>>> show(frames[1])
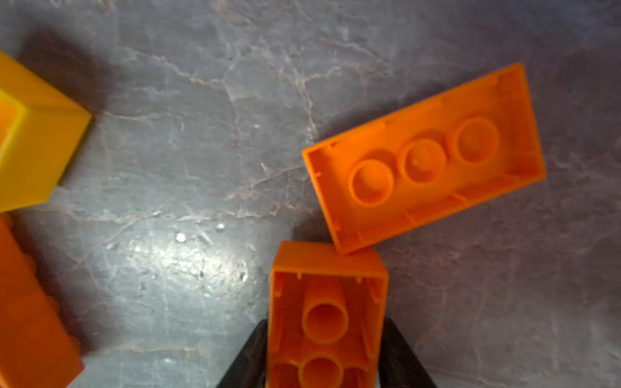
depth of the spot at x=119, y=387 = 0.106 m
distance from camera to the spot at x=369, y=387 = 0.077 m
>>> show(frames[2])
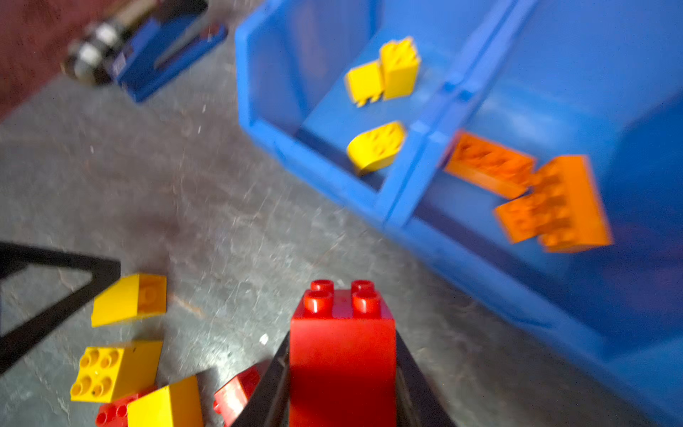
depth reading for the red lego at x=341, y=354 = 0.076 m
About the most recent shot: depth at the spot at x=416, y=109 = 0.262 m
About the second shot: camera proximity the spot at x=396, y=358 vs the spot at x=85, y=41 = the spot at x=396, y=358
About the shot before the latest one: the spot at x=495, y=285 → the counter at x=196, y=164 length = 0.114 m
